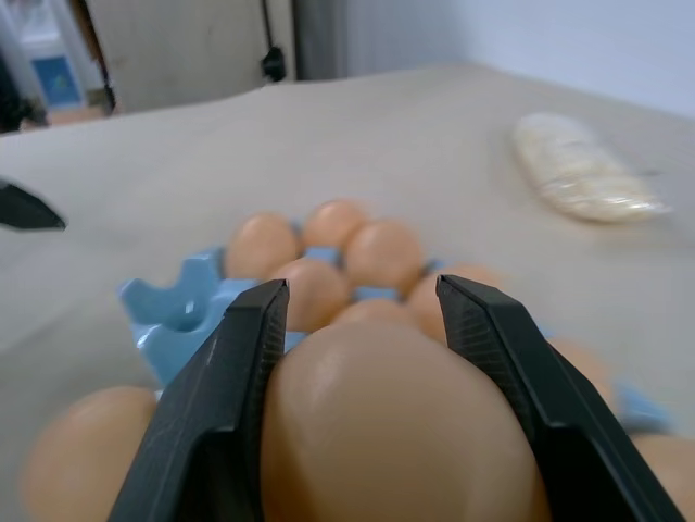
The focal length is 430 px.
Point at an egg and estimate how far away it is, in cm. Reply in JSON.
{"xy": [264, 244], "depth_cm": 22.5}
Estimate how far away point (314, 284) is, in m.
0.182
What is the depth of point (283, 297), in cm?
9.2
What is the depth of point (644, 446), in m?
0.124
